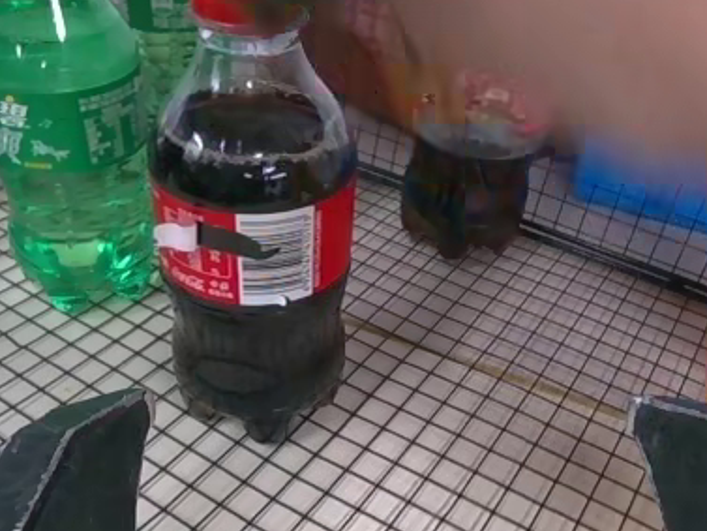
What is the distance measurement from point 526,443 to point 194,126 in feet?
0.53

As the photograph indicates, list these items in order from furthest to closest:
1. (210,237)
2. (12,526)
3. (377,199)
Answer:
(377,199)
(210,237)
(12,526)

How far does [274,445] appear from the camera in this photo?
258 mm

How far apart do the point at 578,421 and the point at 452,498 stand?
0.07 meters

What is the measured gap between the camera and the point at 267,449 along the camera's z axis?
0.841ft

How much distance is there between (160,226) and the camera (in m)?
0.22

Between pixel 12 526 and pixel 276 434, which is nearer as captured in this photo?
pixel 12 526

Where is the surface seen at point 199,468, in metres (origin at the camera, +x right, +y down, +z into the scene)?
(-0.053, 0.070, 0.247)

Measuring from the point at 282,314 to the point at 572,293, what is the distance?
0.17 meters

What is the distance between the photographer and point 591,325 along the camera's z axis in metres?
0.33

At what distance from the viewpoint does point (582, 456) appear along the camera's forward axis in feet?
0.87

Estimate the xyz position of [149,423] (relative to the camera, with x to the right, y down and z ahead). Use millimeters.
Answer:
(-27, 21, 97)

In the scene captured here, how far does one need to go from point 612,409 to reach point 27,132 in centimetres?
24.3

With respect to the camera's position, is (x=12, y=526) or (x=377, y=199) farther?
(x=377, y=199)

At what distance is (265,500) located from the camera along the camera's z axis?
23.8cm

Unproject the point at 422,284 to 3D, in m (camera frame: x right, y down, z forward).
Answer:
(0.033, 0.010, 0.349)

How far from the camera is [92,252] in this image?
29.8 cm

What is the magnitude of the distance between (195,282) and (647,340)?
0.678 ft

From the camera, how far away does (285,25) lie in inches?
7.91

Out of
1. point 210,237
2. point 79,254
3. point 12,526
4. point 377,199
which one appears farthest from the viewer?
point 377,199

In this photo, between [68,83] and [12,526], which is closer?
[12,526]

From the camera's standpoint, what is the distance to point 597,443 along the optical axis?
0.892 feet

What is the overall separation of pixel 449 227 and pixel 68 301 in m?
0.18
